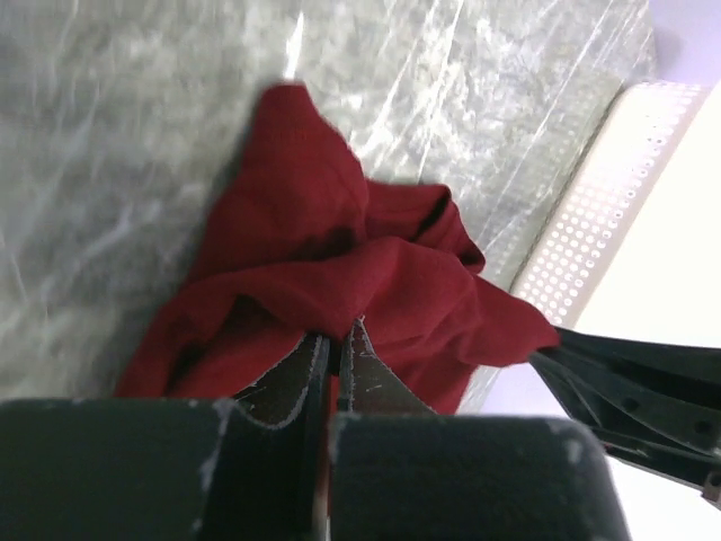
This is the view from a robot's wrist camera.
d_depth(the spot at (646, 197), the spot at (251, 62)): 301 mm.
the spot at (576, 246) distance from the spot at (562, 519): 508 mm.
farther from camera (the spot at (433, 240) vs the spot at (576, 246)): The spot at (576, 246).
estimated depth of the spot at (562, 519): 29 mm.
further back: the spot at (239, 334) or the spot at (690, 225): The spot at (690, 225).
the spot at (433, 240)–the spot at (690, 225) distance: 336 mm.
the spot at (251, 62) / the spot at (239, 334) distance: 91 mm.
